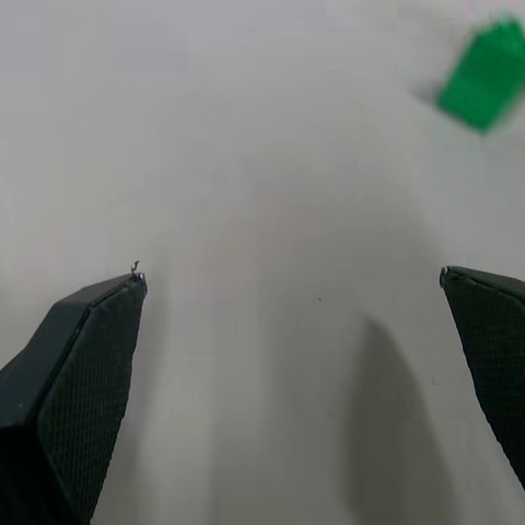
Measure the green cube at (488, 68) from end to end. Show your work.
True size ≈ 3.1 cm
Endpoints: (463, 54), (524, 90)
Apparent size = √((524 − 463)² + (90 − 54)²) = 71 px
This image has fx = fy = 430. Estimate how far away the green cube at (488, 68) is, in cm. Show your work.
Depth = focal length × true size ÷ apparent size = 430 × 3.1 ÷ 71 = 18.8 cm
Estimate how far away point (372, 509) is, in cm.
8.7
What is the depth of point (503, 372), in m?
0.076
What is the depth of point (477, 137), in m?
0.204
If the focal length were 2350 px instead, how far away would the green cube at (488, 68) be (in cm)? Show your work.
Depth = focal length × true size ÷ apparent size = 2350 × 3.1 ÷ 71 = 102.6 cm
